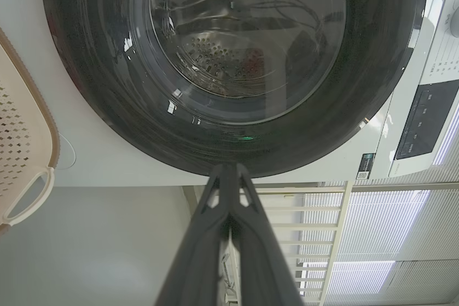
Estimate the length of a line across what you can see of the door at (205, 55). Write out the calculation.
Real span ≈ 47.7 cm
Edges: (59, 55), (410, 55)
Span in pixels = 410 - 59 = 351 px
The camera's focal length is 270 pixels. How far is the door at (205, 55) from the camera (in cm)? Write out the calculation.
Depth = focal length · real span / span in pixels = 270 · 47.7 / 351 = 36.7 cm
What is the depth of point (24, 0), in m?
0.354
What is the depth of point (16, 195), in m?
0.394
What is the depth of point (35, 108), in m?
0.430
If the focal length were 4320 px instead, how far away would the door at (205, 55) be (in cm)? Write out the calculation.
Depth = focal length · real span / span in pixels = 4320 · 47.7 / 351 = 587.1 cm
